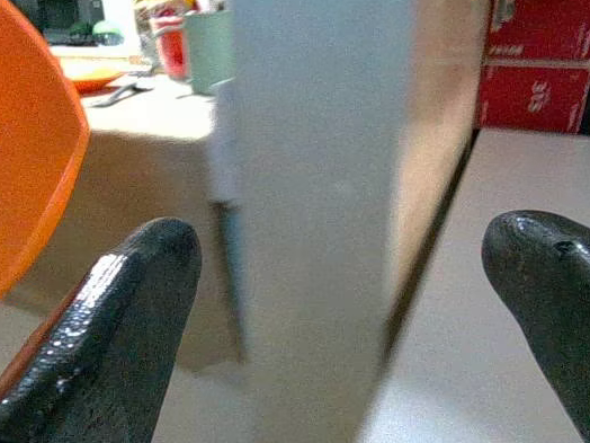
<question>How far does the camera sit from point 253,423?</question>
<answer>34.0 cm</answer>
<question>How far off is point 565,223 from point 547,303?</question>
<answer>1.5 cm</answer>
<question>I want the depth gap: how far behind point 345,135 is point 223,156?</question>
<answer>4.0 cm</answer>
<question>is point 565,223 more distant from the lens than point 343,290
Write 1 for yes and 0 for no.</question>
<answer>0</answer>
